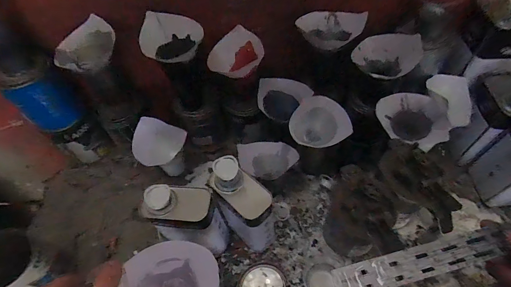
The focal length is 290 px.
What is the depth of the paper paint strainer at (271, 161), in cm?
63.7
